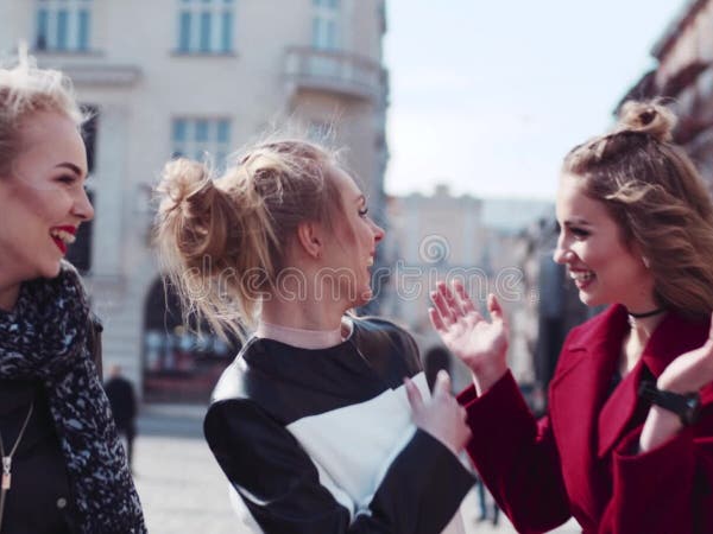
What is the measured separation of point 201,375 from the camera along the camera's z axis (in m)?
32.9

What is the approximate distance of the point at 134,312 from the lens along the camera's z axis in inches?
1265

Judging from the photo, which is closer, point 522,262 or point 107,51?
point 107,51

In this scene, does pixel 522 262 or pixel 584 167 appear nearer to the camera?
pixel 584 167

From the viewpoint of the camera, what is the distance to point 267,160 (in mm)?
2922

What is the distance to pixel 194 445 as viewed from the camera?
78.2 feet

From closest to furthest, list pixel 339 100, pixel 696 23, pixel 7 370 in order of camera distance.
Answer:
pixel 7 370
pixel 339 100
pixel 696 23

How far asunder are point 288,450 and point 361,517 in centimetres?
21

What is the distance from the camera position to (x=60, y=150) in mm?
2816

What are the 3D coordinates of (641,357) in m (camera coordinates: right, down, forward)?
(0.67, 0.21, 3.06)

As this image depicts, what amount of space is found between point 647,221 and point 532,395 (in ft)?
68.6

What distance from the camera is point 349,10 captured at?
110ft

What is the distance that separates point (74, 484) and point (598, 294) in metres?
1.30

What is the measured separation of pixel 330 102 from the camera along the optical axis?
33.1m

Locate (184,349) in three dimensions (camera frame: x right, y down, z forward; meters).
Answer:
(-4.26, 2.05, 32.32)

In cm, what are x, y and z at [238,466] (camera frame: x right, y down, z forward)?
(-25, 42, 271)

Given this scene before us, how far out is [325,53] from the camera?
32502 mm

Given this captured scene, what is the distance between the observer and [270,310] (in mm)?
2926

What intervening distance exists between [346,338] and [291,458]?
1.24 feet

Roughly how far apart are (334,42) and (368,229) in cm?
3114

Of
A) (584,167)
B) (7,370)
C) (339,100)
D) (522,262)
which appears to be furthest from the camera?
(522,262)

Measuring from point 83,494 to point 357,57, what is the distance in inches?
1209

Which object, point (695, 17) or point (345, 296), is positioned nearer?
point (345, 296)
